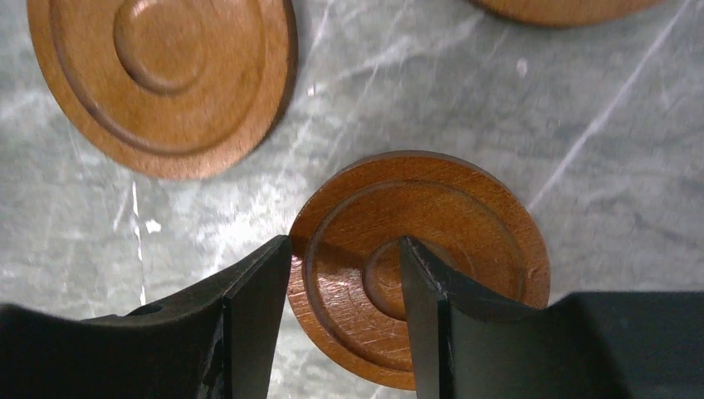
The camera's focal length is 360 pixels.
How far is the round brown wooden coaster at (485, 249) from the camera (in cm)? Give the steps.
Physical span ≈ 10.6 cm
Opposite edges: (302, 328), (512, 194)
Span in the image = √((512 - 302)² + (328 - 194)²) = 249 px
Distance = focal length · physical span / span in the image = 360 · 10.6 / 249 = 15.3 cm
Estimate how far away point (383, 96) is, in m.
0.139
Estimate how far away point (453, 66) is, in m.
0.132
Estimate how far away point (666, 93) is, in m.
0.123
